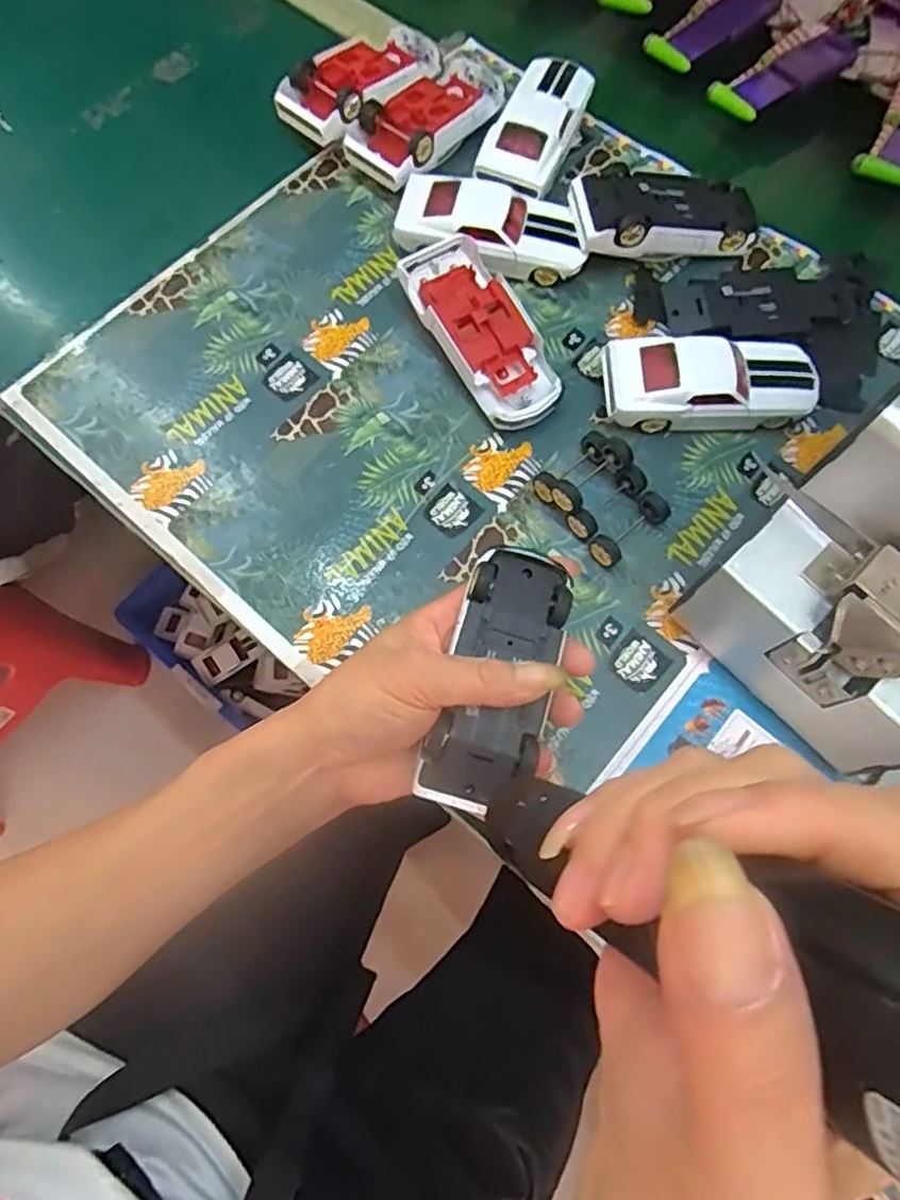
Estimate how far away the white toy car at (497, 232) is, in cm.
45.2
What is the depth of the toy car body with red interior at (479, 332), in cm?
42.7
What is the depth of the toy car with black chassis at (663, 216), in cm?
44.9
